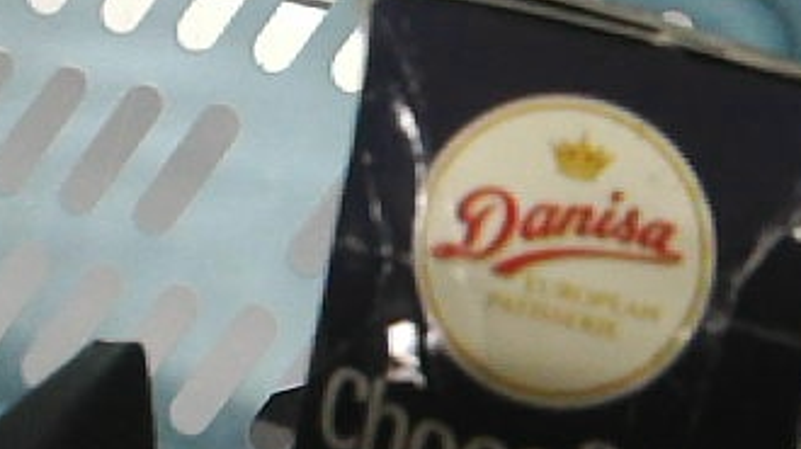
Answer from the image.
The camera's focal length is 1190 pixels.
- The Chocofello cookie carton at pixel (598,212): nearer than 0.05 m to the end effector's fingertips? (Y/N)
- Y
